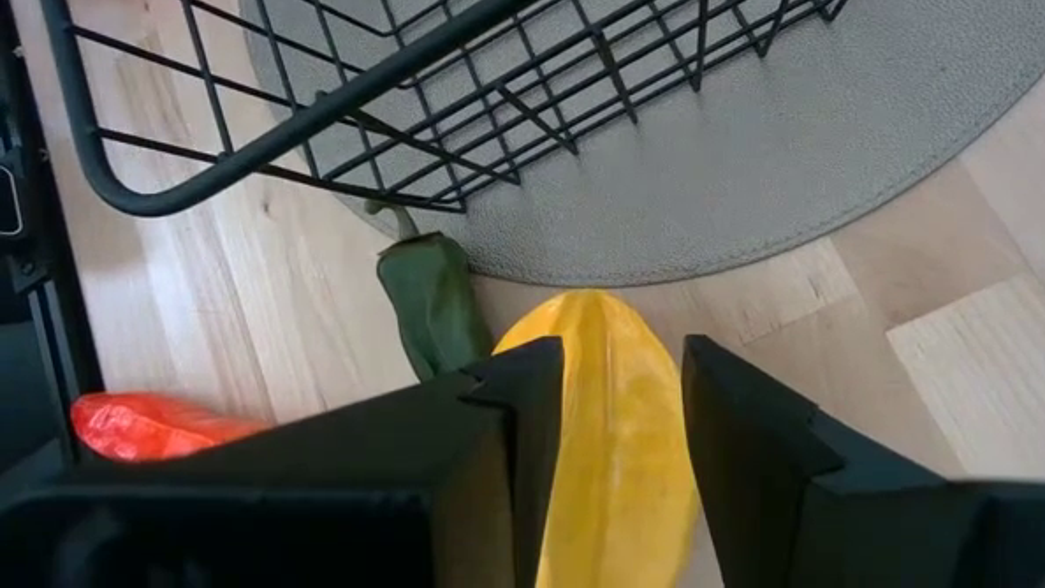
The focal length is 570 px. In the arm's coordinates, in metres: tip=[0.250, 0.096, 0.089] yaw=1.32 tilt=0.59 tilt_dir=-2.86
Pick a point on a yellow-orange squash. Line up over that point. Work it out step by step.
Yellow-orange squash: at (599, 414)
Where the gripper would land: (684, 363)
Error right in the picture ~ -0.019 m
Error up in the picture ~ -0.014 m
Picture right, in the arm's axes = (cos(yaw), sin(yaw)) = (cos(1.32), sin(1.32)) = (0.248, 0.969)
Picture up, in the arm's axes = (-sin(yaw), cos(yaw)) = (-0.969, 0.248)
Move = error right * picture right + error up * picture up = -0.019 * (0.248, 0.969) + (-0.014) * (-0.969, 0.248) = (0.009, -0.022) m
Goal = tip + move = (0.250, 0.096) + (0.009, -0.022) = (0.259, 0.074) m
Distance to move = sqrt(0.009**2 + (-0.022)**2) = 0.024 m
Lined up before moving (within 0.02 m)? 0.024 >= 0.02, so no
